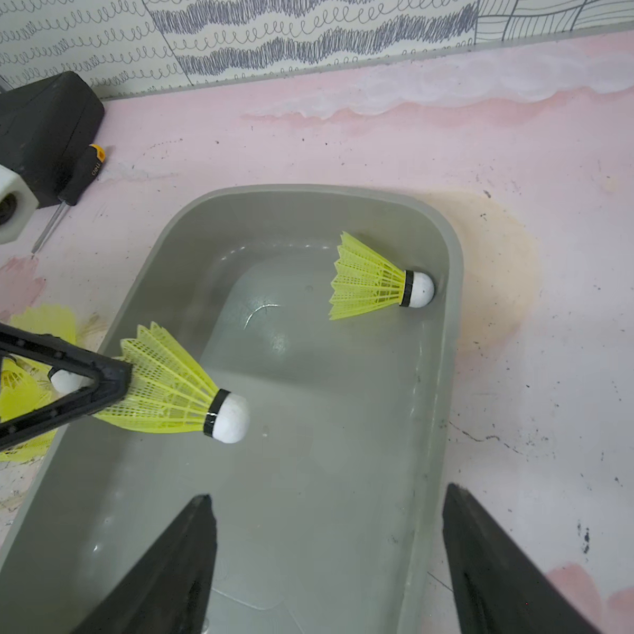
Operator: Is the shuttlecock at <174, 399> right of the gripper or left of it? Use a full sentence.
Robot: Measured against the claw, the shuttlecock at <174, 399> lies left.
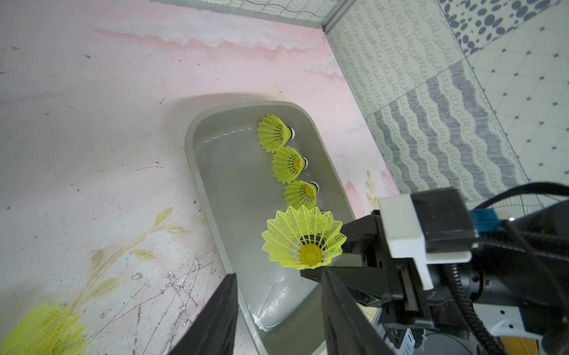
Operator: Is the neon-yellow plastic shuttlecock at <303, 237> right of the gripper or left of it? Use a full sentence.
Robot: Measured against the claw, the neon-yellow plastic shuttlecock at <303, 237> lies right.
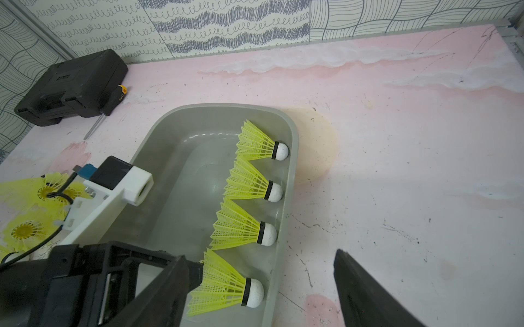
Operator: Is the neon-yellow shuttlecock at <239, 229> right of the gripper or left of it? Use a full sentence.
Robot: Measured against the claw, the neon-yellow shuttlecock at <239, 229> lies left.
